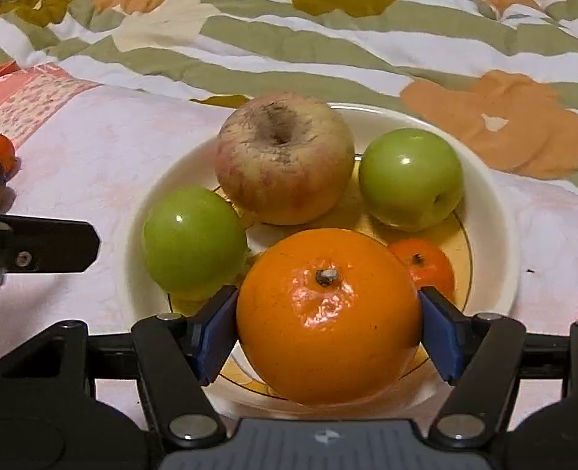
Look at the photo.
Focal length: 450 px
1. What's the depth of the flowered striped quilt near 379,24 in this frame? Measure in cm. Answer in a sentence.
It's 72.9 centimetres away.
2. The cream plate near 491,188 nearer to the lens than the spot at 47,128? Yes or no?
yes
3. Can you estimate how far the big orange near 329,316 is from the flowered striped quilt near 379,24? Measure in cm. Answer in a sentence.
It comes to 74.1 centimetres.
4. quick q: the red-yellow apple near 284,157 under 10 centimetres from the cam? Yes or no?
no
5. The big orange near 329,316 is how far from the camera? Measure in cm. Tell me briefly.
Somewhere near 11.5 centimetres.
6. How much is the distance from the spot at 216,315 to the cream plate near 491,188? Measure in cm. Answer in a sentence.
I'd say 16.5 centimetres.
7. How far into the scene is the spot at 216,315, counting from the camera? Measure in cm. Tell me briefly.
11.9 centimetres or so.
